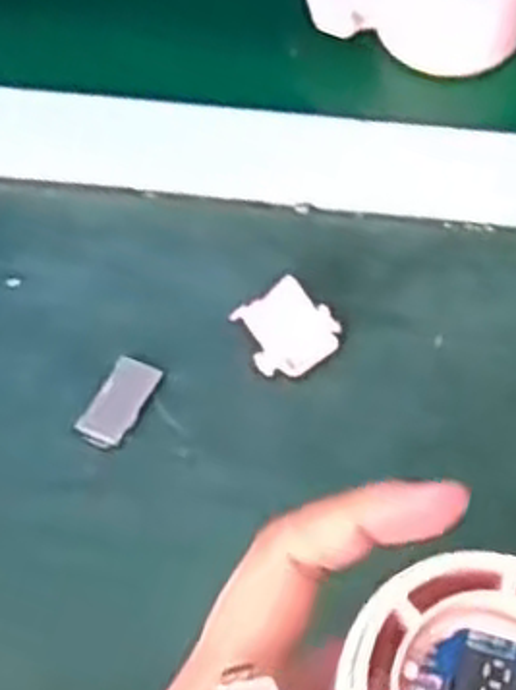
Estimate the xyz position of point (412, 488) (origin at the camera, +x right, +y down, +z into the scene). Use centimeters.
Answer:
(3.3, 3.1, 26.0)

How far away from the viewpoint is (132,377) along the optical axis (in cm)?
40.0

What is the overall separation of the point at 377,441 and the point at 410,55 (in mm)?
162

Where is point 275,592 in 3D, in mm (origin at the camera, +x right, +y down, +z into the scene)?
(4, 53, 257)

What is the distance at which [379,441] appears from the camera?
0.390 m

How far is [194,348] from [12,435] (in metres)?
0.065

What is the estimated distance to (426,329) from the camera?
1.328 feet

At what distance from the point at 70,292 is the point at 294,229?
0.264 feet

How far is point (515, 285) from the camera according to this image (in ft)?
1.358

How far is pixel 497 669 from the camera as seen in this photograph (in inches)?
9.31

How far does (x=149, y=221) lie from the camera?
436 mm

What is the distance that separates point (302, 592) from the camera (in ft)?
0.848

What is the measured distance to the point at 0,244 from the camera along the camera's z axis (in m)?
0.431

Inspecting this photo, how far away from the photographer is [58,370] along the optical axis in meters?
0.401

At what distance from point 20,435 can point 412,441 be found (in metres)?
0.126

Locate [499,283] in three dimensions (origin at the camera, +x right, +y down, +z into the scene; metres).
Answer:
(0.082, -0.021, 0.414)

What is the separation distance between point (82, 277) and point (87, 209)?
0.099ft
